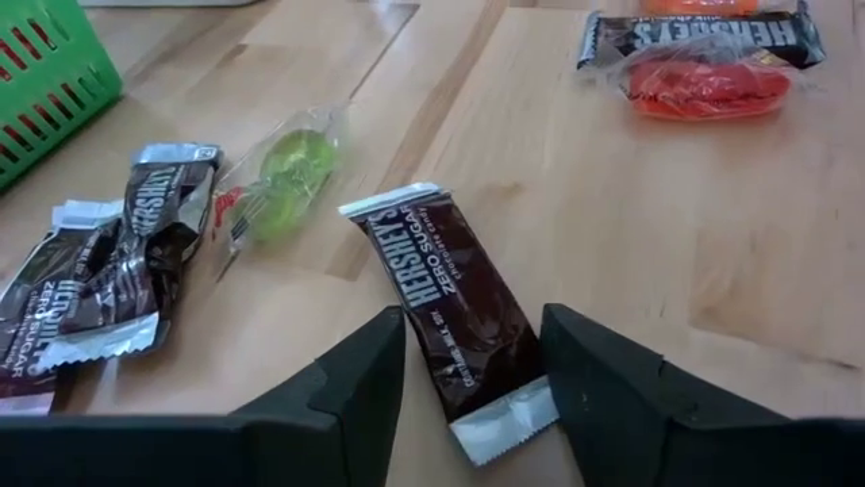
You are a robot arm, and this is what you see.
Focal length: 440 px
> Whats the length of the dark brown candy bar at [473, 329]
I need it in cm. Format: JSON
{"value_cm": 7.2}
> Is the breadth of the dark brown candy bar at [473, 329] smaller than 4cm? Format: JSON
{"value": true}
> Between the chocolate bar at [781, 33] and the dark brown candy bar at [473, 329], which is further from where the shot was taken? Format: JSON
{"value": "chocolate bar"}
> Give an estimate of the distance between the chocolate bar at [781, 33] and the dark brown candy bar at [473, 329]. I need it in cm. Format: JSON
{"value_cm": 14.2}
